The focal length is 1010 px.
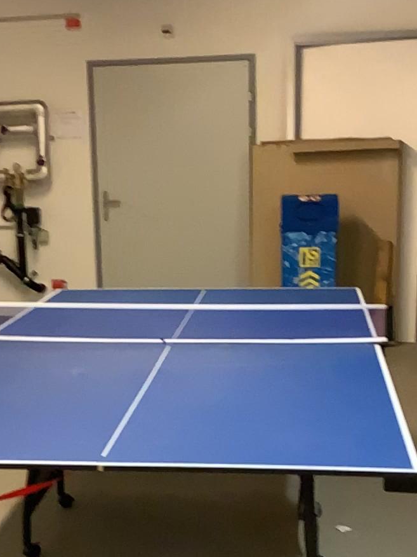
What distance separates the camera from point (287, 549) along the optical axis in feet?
12.2

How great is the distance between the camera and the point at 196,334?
368 cm

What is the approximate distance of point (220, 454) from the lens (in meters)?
2.37

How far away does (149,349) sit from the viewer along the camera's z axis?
138 inches

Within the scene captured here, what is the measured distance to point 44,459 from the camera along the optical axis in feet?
7.73

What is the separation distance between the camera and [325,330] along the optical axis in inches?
146

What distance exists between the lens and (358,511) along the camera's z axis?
407 centimetres
